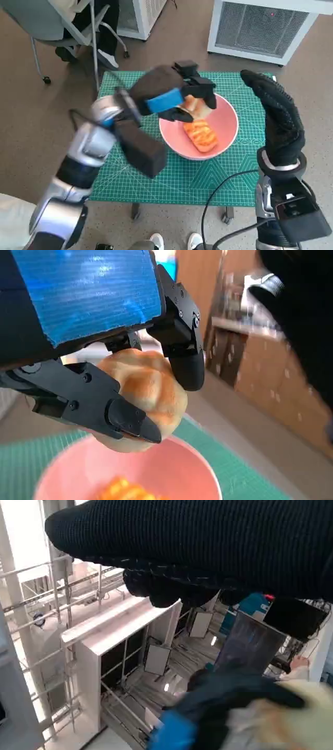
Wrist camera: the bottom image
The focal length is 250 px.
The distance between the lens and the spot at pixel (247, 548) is 6.3 cm.
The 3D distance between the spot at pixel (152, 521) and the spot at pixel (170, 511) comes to 0.6 cm.
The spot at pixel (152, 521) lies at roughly 7.0 cm from the camera.
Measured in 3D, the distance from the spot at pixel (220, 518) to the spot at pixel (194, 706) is 12.1 cm.
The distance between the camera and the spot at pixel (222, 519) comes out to 6.4 cm.
